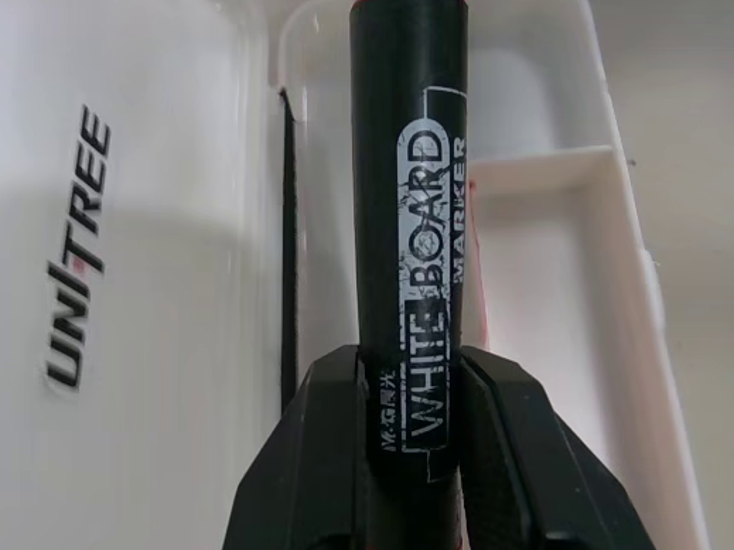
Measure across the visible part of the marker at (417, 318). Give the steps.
True size ≈ 1.6 cm
Edge pixels: (359, 318), (460, 318)
Apparent size = 460 − 359 = 101 px
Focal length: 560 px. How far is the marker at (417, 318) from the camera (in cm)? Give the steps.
Depth = focal length × true size / apparent size = 560 × 1.6 / 101 = 8.9 cm
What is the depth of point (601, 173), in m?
0.14
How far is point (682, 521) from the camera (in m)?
0.12
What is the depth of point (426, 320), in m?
0.09
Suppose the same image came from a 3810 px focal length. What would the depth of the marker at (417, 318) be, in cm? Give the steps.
Depth = focal length × true size / apparent size = 3810 × 1.6 / 101 = 60.4 cm
